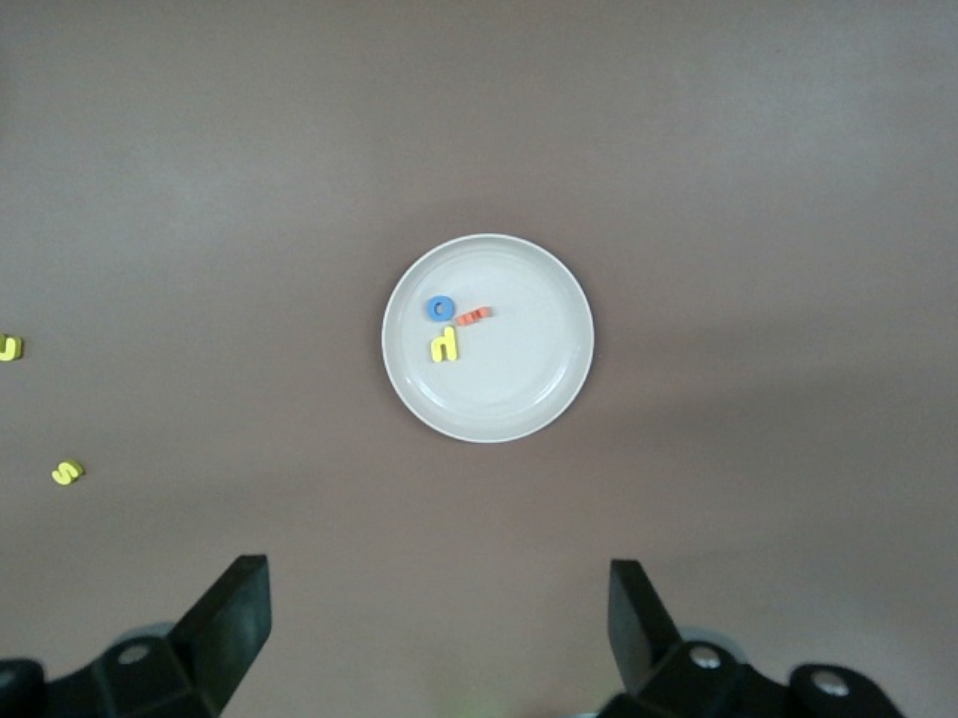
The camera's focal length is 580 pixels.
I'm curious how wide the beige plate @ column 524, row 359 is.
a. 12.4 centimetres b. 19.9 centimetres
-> b.
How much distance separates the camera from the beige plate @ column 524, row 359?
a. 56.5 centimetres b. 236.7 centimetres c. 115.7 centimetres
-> a.
